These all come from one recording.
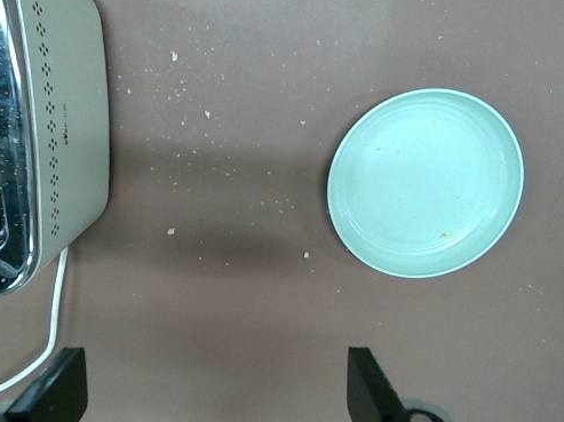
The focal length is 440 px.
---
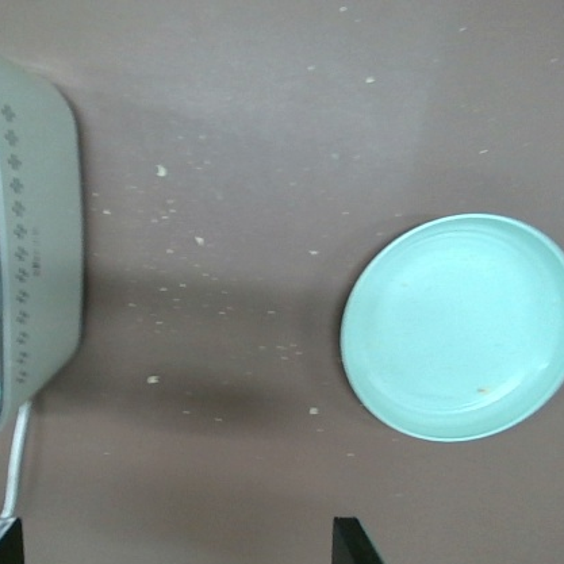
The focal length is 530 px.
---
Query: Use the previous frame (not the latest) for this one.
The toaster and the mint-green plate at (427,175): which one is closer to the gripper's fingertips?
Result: the toaster
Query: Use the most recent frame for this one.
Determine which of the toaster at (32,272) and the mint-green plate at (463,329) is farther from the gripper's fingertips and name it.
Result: the mint-green plate
